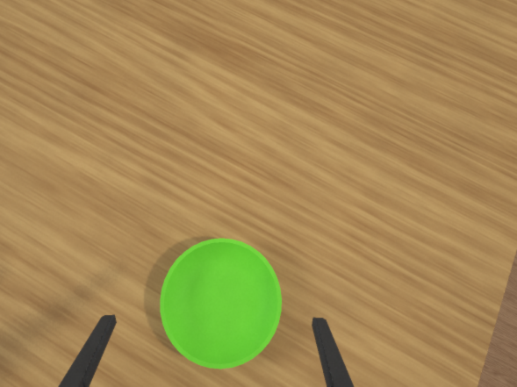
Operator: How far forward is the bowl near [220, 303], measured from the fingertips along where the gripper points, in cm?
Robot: Around 8.6 cm to go.
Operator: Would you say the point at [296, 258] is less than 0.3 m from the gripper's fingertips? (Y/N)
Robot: Y
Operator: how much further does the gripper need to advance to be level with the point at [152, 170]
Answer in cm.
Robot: Something like 15.8 cm.
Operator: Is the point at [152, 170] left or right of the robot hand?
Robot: Should be left.
